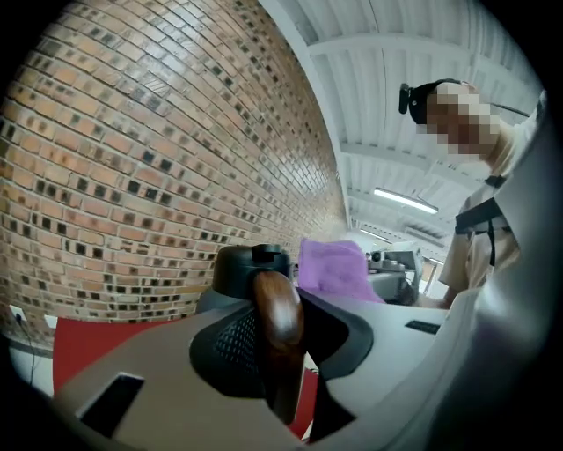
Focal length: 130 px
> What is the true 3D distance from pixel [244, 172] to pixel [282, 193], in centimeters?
42.3 cm.
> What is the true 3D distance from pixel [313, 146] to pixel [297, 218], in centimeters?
76.2 cm.
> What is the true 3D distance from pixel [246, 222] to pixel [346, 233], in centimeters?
566.6 cm.
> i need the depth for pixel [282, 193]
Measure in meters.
1.076 m.
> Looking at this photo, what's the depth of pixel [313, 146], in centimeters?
120.8 cm.
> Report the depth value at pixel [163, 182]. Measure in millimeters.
428 mm.
